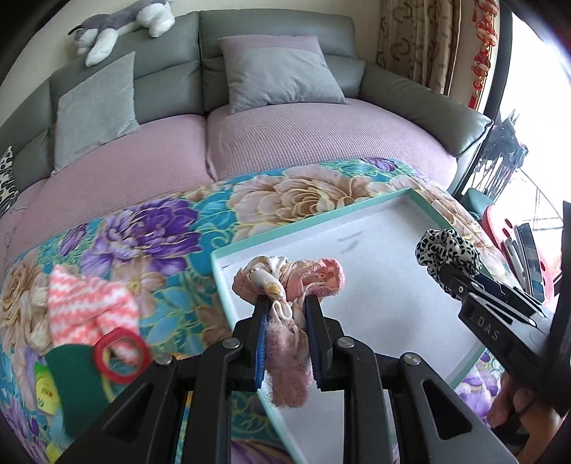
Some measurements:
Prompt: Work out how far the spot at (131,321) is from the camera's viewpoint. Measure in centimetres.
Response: 17.1 centimetres

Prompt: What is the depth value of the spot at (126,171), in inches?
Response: 14.5 inches

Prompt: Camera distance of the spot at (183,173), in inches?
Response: 15.1 inches

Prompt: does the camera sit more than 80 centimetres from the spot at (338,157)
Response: no

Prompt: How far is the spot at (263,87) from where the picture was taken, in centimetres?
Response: 55.1 centimetres

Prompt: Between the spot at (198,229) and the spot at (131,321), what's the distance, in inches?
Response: 5.6 inches

